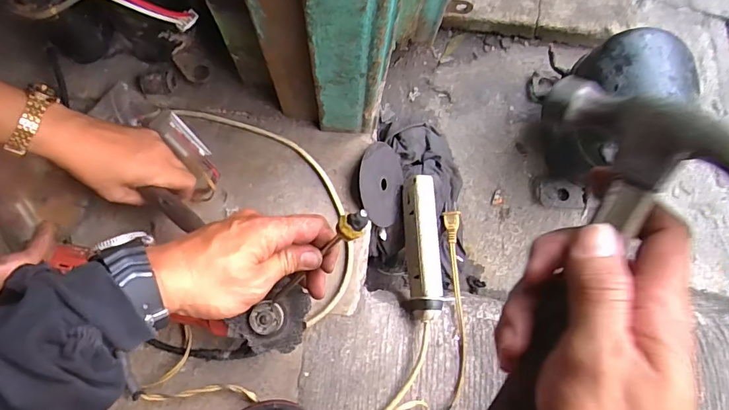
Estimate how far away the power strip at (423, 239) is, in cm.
55.6
